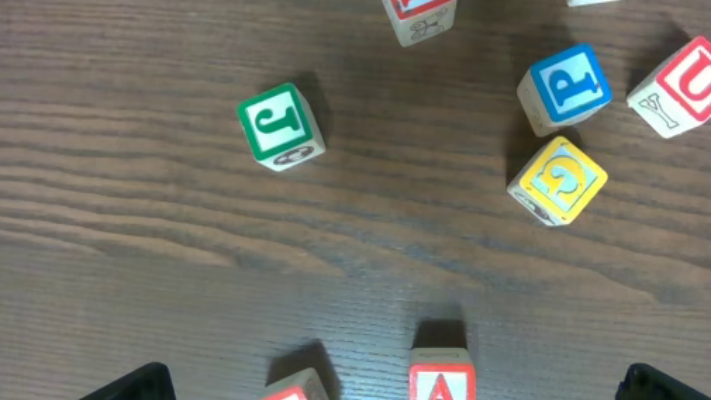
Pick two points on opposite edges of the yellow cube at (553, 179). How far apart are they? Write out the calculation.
Real size ≈ 3.3 cm
Edges: (530, 159), (585, 207)
Size in the image = √((585 - 530)² + (207 - 159)²) = 73 px
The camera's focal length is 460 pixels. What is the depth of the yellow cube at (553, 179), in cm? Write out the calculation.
Distance from the camera = focal length × real size / size in the image = 460 × 3.3 / 73 = 20.8 cm
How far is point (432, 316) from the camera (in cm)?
23.9
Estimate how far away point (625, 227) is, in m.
0.23
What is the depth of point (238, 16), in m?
0.25
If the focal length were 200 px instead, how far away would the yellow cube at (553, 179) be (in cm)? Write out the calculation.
Distance from the camera = focal length × real size / size in the image = 200 × 3.3 / 73 = 9.0 cm
